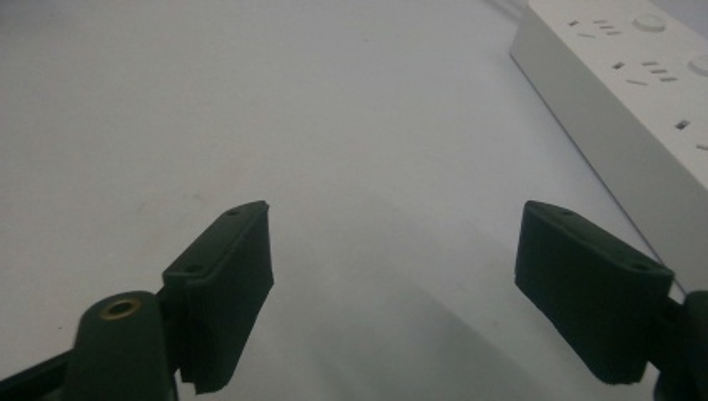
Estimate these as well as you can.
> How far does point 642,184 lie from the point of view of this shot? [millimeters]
135
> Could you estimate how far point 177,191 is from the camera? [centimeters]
15.6
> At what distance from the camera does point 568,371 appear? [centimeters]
10.8
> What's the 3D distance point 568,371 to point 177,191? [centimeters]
15.8
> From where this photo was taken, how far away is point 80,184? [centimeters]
15.9
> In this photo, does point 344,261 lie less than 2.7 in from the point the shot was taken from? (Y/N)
N
